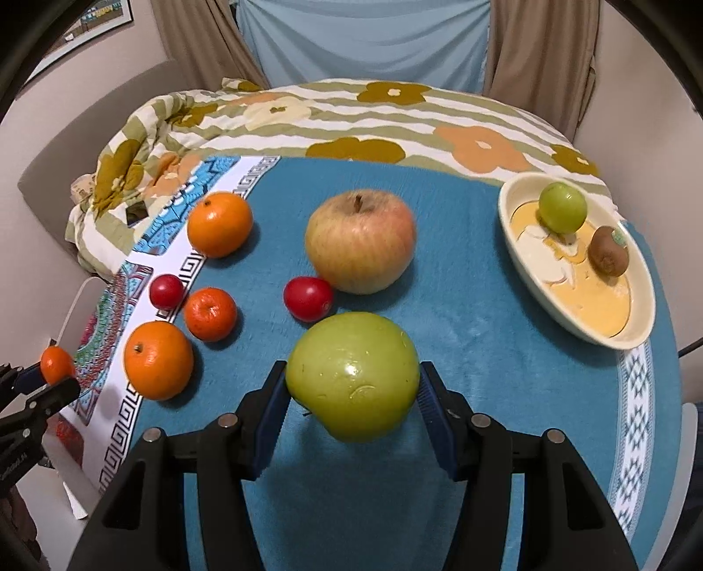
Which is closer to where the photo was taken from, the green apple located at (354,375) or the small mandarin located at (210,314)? The green apple
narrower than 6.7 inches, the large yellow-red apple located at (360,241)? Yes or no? Yes
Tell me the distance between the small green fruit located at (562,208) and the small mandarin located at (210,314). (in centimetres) Approx. 30.2 centimetres
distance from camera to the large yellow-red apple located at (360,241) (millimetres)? Approx. 146 millimetres
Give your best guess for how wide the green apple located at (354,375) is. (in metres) Approx. 0.050 metres
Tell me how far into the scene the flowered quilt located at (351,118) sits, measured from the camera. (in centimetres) Approx. 72.7 centimetres
